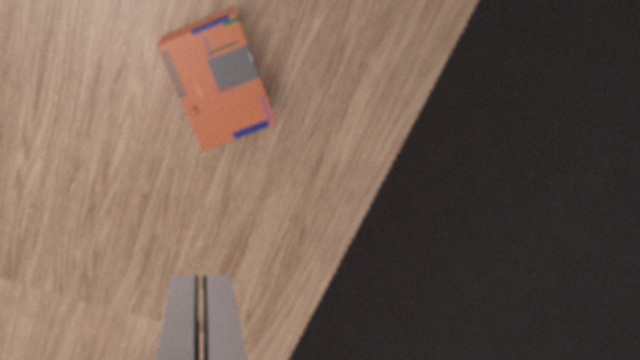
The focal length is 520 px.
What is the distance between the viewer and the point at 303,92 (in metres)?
0.426

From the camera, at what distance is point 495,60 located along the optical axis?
1.029 meters

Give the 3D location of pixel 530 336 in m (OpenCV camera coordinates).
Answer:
(0.264, 0.205, 0.750)

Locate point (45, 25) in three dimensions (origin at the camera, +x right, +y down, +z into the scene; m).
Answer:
(-0.208, -0.119, 0.363)

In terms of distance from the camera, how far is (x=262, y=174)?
44.9cm

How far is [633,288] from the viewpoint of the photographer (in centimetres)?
65.1

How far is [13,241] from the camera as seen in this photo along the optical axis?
0.429m

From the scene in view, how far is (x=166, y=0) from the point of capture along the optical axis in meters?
0.376

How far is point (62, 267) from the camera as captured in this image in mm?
449

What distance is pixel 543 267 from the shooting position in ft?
2.527

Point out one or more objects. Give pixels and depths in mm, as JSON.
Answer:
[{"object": "box", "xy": [217, 79], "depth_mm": 363}]
